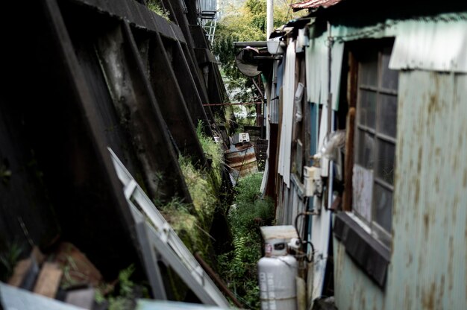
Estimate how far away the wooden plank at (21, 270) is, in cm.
379.5
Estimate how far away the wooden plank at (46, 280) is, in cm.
385.9
